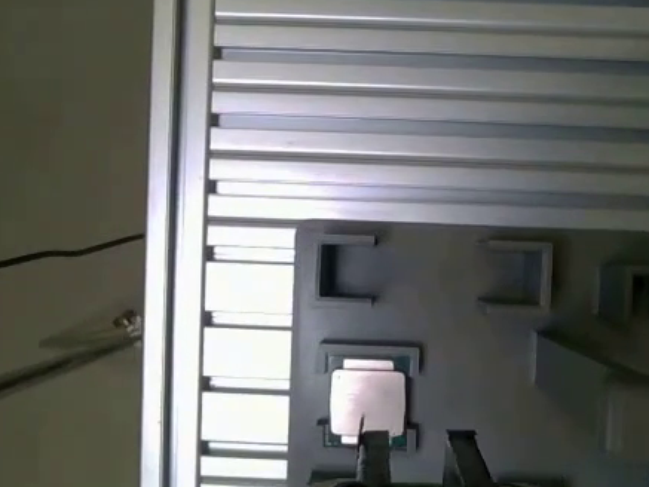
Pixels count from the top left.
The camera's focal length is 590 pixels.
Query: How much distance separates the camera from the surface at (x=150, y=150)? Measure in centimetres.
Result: 36.2 centimetres
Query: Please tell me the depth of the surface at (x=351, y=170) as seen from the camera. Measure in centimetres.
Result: 35.2 centimetres
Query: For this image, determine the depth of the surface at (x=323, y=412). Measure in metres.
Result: 0.343 metres
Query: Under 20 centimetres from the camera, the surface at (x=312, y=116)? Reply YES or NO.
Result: NO
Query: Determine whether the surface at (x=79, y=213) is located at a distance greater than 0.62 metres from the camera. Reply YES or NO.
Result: YES
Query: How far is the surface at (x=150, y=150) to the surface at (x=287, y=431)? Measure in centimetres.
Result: 18.7 centimetres
